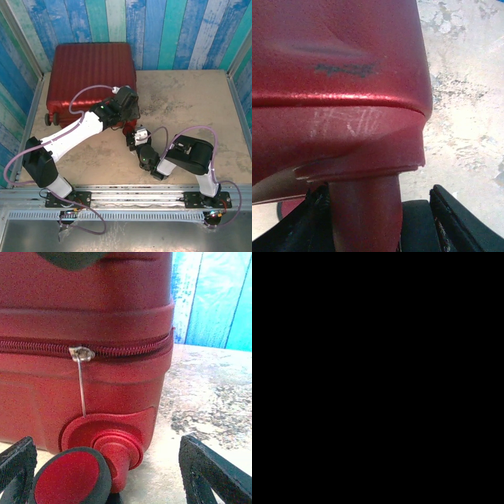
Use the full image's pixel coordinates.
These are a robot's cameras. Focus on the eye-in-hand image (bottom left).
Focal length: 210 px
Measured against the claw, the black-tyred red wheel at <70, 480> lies left.
